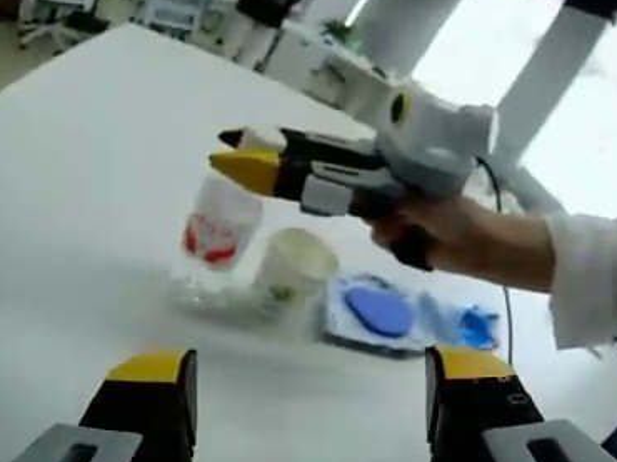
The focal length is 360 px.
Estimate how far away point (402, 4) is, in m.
4.935
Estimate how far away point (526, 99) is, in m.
2.651
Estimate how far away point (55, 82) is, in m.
0.472
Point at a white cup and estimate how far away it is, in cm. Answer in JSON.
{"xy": [295, 269], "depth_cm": 30.7}
